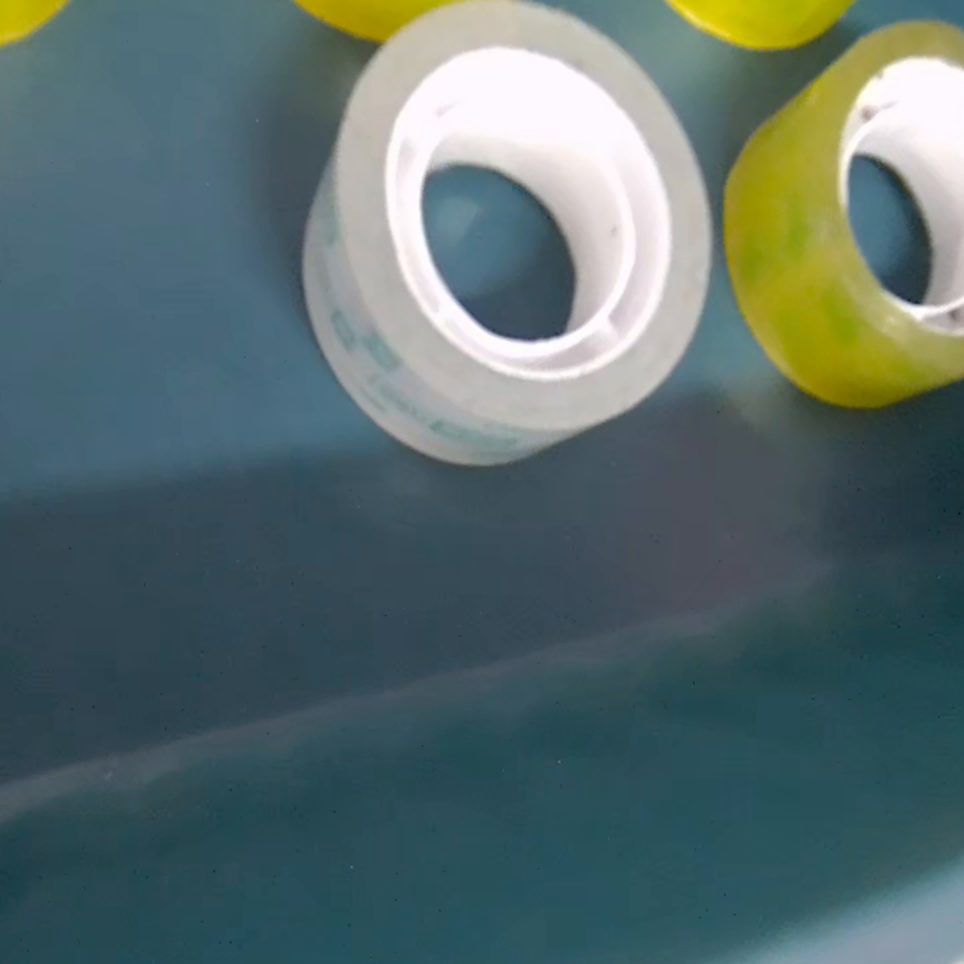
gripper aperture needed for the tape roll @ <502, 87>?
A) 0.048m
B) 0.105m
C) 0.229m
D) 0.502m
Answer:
A) 0.048m
